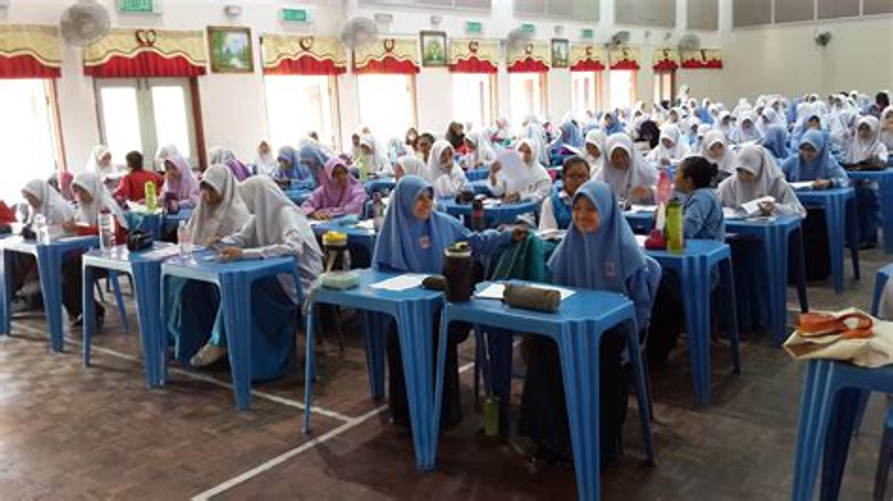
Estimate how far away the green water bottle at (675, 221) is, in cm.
369.9
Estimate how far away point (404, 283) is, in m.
3.307
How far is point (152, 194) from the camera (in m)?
6.398
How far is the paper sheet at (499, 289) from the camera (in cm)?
295.3
